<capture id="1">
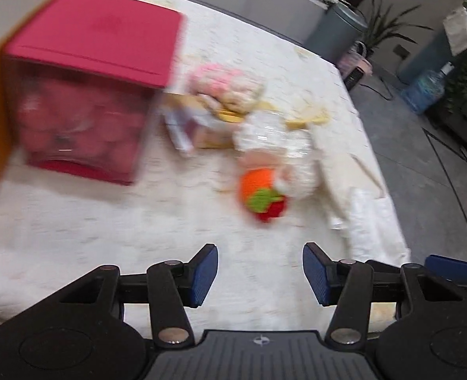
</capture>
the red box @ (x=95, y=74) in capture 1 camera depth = 0.149 m
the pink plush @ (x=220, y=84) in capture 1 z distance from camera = 0.314 m
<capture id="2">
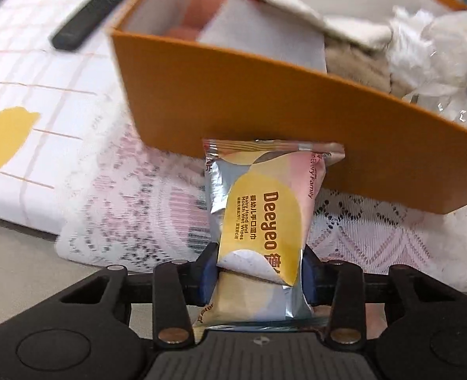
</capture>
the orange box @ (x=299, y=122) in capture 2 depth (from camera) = 0.158 m
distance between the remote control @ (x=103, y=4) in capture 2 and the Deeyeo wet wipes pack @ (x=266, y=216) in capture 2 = 0.300 m
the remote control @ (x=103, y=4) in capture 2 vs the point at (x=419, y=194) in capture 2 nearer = the point at (x=419, y=194) in capture 2
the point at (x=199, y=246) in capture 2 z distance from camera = 0.196 m
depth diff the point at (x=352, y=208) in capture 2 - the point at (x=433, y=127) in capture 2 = 0.085 m
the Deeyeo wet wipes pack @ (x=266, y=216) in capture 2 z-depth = 0.124 m
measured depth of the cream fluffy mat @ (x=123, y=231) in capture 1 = 0.224 m
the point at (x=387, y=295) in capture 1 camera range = 0.086 m
